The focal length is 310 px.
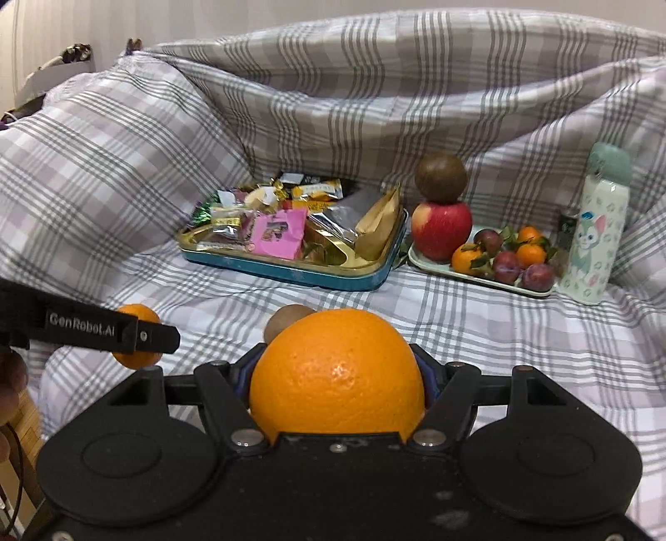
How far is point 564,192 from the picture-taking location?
1.117 feet

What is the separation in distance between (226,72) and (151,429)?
0.530m

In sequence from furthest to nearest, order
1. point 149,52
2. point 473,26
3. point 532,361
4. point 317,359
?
point 149,52
point 473,26
point 532,361
point 317,359

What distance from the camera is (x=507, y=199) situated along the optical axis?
1.274 ft

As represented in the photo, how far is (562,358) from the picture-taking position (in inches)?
9.42

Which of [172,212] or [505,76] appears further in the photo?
[172,212]

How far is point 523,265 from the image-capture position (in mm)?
344

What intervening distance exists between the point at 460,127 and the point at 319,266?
10.07 inches

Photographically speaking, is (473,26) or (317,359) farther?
(473,26)

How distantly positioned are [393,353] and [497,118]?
0.366m

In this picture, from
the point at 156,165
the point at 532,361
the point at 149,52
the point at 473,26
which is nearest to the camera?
the point at 532,361

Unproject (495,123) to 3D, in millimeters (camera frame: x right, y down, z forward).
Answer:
(199, -193, 331)

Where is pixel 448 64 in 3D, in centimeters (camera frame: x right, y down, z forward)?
(14.6, -28.2, 33.2)

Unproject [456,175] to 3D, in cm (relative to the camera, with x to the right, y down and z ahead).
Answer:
(13.2, -11.1, 32.4)

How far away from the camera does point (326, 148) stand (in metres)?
0.475

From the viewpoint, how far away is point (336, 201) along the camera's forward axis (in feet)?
1.467

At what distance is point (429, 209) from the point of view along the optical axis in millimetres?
349

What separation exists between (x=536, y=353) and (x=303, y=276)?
25.8 cm

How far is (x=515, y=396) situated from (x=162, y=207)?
48.4 cm

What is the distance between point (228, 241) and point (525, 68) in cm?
46.4

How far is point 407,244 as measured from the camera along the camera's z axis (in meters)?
0.397

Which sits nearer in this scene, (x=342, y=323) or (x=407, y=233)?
(x=342, y=323)

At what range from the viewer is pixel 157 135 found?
390 millimetres
